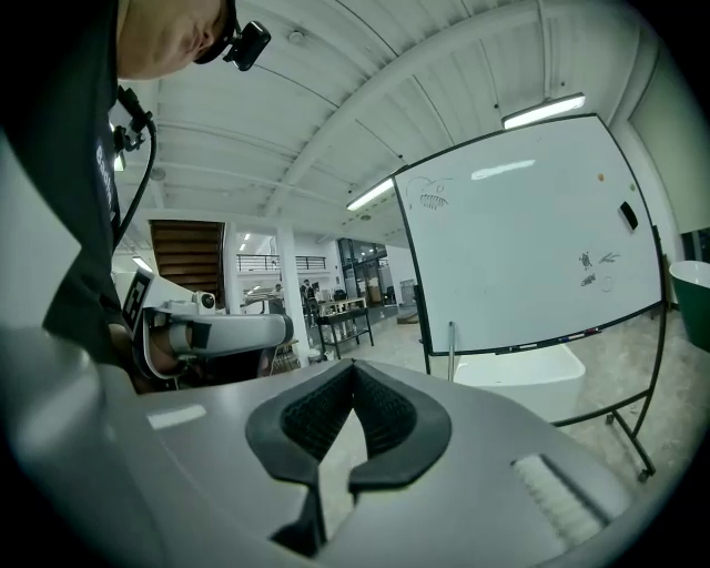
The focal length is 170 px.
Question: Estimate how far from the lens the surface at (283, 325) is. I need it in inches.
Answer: It's 4.7 inches away.

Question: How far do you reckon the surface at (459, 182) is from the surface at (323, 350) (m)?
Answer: ~3.136 meters

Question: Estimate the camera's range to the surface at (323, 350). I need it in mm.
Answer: The surface at (323, 350) sits about 2959 millimeters away.

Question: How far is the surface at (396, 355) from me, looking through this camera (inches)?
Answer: Maybe 105.4 inches.

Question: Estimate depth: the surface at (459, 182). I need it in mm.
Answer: The camera is 581 millimeters from the surface at (459, 182).

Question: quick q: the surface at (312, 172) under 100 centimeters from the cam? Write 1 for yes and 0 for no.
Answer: 0

